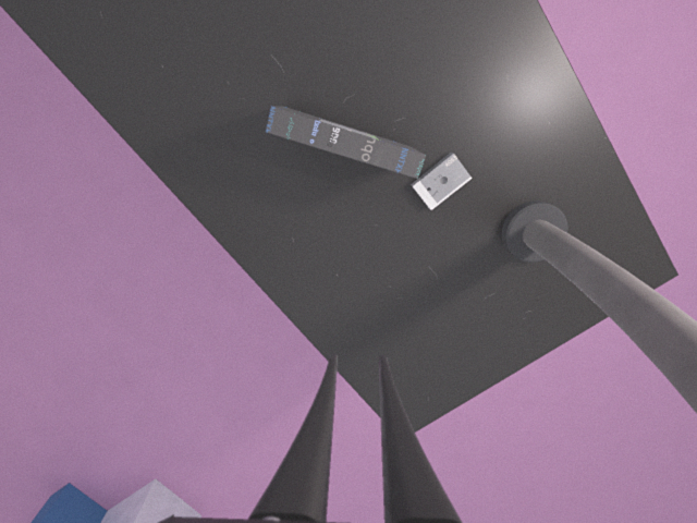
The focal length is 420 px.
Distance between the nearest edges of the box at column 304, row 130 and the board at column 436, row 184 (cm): 2.8
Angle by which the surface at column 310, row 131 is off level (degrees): 0
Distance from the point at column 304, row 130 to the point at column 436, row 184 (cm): 21.3
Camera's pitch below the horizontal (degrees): 70
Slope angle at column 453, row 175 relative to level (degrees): 1
